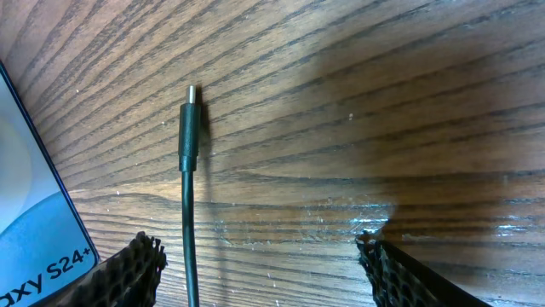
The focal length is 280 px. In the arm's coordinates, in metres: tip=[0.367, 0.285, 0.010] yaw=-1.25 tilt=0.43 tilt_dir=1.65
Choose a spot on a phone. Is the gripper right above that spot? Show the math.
Phone: at (48, 251)
Going straight down, the gripper lands at: (289, 225)
Offset right in the image ≈ -0.149 m
Offset up in the image ≈ -0.049 m
Image right, in the arm's axes = (cos(yaw), sin(yaw)) = (cos(-1.25), sin(-1.25)) = (0.315, -0.949)
Image up, in the arm's axes = (-sin(yaw), cos(yaw)) = (0.949, 0.315)
Move = offset right × image right + offset up × image up = -0.149 × (0.315, -0.949) + (-0.049) × (0.949, 0.315) = (-0.093, 0.126) m
Target = tip + move = (0.367, 0.285) + (-0.093, 0.126) = (0.274, 0.411) m
Length of the move = √((-0.093)² + 0.126²) = 0.157 m
Lined up (within 0.02 m)? 0.157 ≥ 0.02, so no
